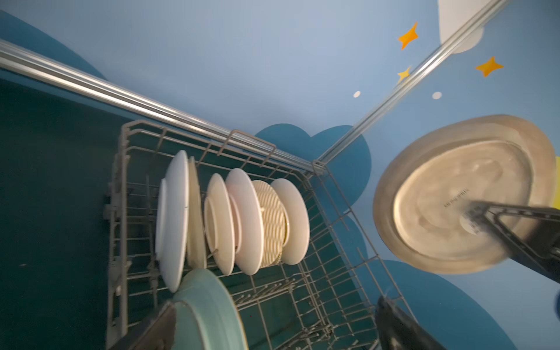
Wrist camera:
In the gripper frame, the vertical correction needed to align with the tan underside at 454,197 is 0.9 in down.
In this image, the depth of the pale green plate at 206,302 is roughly 8.0 in.
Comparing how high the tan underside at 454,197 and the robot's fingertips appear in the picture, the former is higher.
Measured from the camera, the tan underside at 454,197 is 9.5 in away.
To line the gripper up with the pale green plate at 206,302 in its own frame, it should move 2.8 in left and 3.8 in down.
